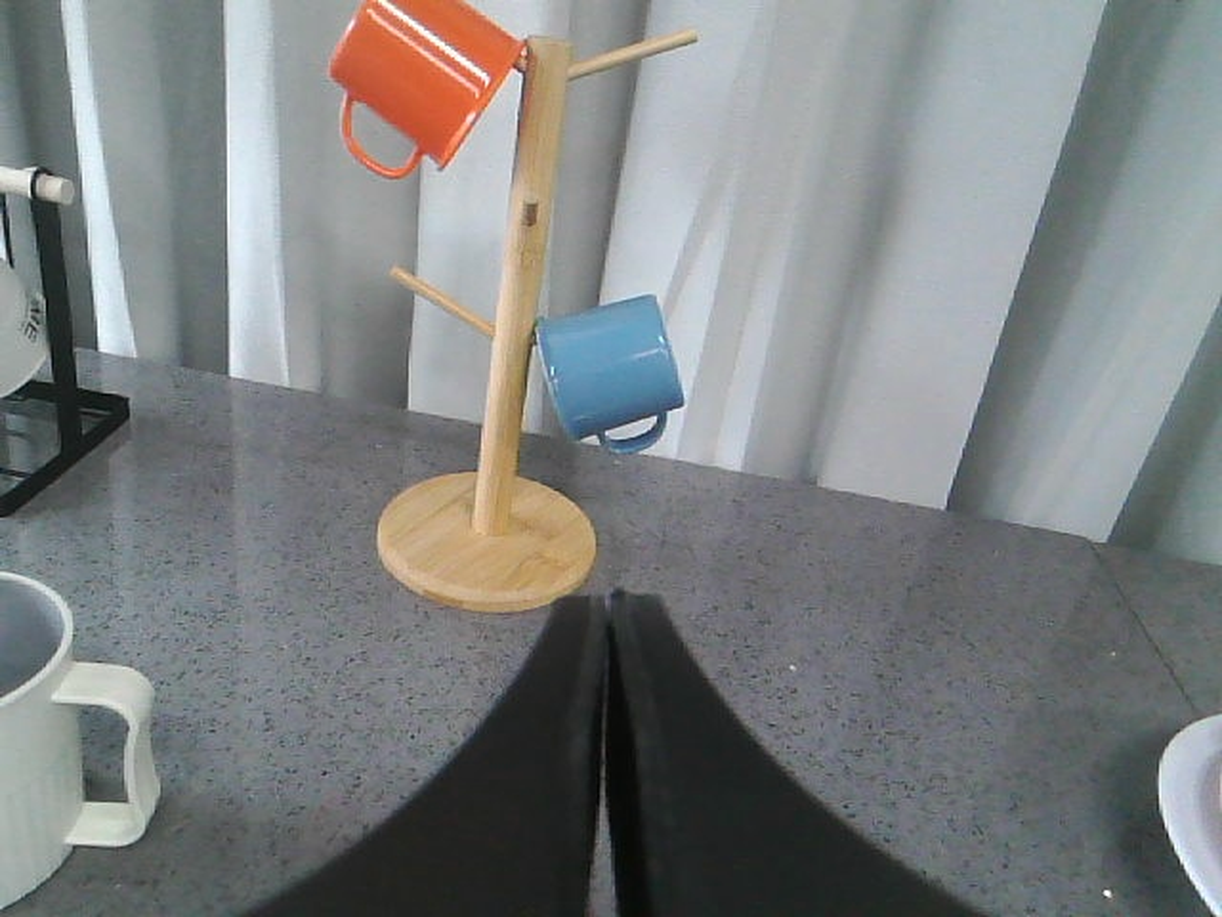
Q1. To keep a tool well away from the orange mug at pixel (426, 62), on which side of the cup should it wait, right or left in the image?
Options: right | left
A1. left

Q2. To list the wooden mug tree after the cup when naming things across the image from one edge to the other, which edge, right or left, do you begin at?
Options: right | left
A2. left

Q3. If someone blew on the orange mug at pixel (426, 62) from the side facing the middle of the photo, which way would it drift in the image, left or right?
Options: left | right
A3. left

